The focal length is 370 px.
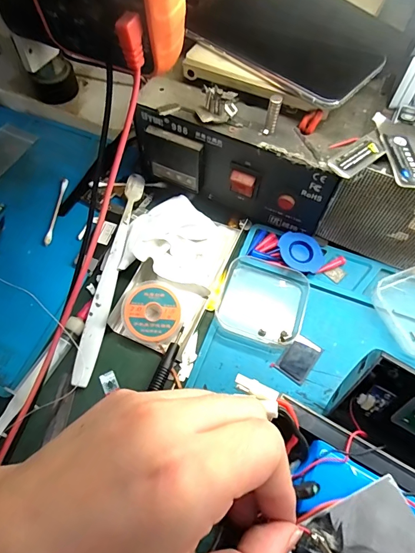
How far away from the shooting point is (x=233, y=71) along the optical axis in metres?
0.26

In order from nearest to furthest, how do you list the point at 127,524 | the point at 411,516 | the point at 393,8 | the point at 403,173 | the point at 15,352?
the point at 127,524 < the point at 411,516 < the point at 403,173 < the point at 15,352 < the point at 393,8

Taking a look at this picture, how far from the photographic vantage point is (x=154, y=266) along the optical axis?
28.5cm

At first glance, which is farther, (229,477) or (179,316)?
(179,316)

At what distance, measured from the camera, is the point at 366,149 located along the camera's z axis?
244 mm

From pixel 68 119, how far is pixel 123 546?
1.152 ft

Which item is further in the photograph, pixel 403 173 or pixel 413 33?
pixel 413 33

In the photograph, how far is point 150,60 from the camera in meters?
0.20

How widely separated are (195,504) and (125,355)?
0.17 metres

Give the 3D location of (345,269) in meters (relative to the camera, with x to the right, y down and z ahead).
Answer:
(0.110, -0.006, 0.301)

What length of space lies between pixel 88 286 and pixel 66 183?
110 millimetres

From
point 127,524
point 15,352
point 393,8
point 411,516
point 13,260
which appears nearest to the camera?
point 127,524

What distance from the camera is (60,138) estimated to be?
352 millimetres

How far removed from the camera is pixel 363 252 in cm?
30.3

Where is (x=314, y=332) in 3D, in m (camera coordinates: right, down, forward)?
(0.078, 0.041, 0.278)

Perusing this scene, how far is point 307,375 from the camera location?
263 mm

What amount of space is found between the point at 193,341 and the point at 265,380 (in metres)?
0.06

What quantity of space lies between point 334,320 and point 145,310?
0.464ft

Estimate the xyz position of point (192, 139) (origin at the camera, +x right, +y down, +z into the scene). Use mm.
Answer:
(-12, -102, 273)

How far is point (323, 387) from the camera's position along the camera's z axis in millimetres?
261

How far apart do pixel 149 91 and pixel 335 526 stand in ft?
0.95

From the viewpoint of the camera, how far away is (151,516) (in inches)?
4.58

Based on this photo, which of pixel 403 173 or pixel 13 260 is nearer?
pixel 403 173
